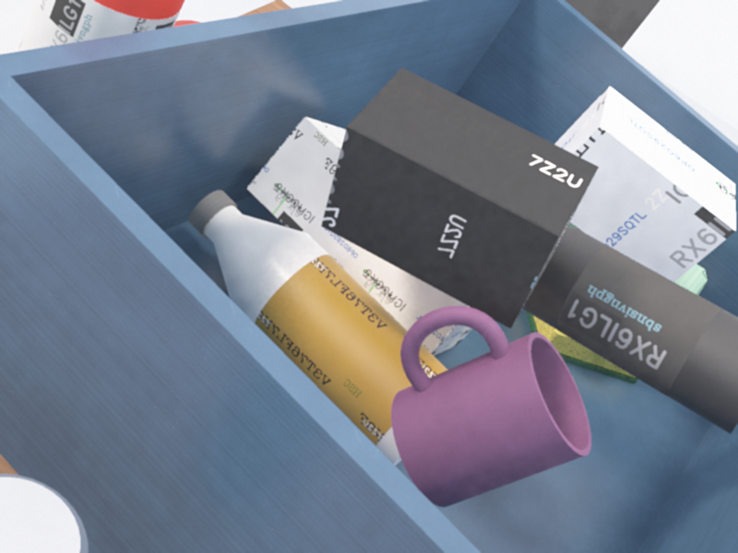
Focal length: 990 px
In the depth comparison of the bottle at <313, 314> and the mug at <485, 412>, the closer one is the mug.
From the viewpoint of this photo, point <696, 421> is 829 millimeters away.
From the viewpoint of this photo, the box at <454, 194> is 499 millimeters away.
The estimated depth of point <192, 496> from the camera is 421 millimeters.
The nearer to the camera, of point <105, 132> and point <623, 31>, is point <105, 132>.
